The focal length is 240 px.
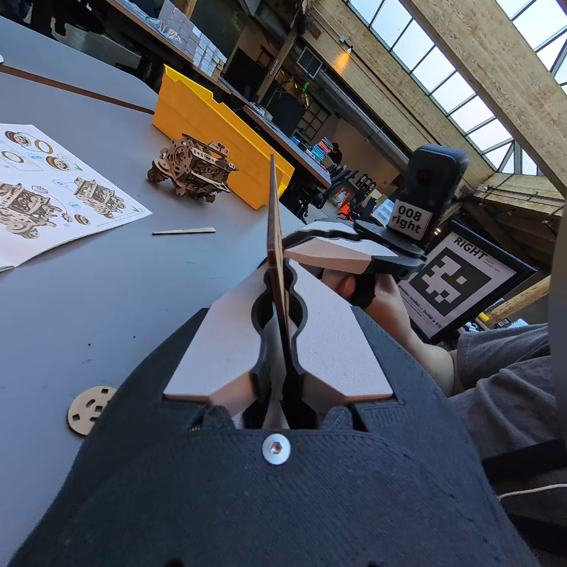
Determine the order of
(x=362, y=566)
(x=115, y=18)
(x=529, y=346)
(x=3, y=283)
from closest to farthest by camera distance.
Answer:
(x=362, y=566)
(x=3, y=283)
(x=529, y=346)
(x=115, y=18)

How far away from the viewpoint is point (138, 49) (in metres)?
2.182

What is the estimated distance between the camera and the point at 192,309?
8.93 inches

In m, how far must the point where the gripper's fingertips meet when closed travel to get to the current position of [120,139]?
0.375

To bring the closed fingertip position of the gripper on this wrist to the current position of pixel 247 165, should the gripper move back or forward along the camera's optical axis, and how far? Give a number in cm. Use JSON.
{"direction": "forward", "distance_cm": 32.9}

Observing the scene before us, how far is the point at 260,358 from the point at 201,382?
1.8 centimetres

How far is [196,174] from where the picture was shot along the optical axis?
327mm

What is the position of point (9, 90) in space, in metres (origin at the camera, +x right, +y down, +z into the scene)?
(-0.308, -0.218, 0.268)

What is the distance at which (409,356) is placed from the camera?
0.075 meters

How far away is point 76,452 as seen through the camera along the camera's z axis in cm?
11.8

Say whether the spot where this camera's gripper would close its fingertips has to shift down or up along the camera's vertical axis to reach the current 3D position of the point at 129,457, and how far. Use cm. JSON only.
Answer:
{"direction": "down", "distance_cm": 5.3}

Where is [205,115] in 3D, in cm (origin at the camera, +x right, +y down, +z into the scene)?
(-14.8, -31.8, 45.1)

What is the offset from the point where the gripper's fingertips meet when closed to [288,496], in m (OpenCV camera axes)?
(0.001, 0.054, -0.109)

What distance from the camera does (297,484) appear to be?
0.045 meters

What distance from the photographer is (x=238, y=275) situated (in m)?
0.315

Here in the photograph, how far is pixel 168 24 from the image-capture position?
2333 mm

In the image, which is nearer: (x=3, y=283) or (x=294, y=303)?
(x=294, y=303)

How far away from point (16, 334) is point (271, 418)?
0.173 meters

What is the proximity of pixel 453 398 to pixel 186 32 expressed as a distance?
3.546 meters

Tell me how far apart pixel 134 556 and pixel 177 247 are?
268 millimetres

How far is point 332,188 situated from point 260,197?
2.814 metres

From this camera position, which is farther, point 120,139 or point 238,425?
point 120,139

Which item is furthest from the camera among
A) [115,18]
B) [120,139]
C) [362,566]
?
[115,18]

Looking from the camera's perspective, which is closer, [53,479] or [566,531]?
[53,479]

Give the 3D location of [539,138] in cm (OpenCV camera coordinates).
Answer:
(353.1, -199.0, 327.5)

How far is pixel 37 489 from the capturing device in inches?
4.07

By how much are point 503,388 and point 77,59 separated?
0.868 metres
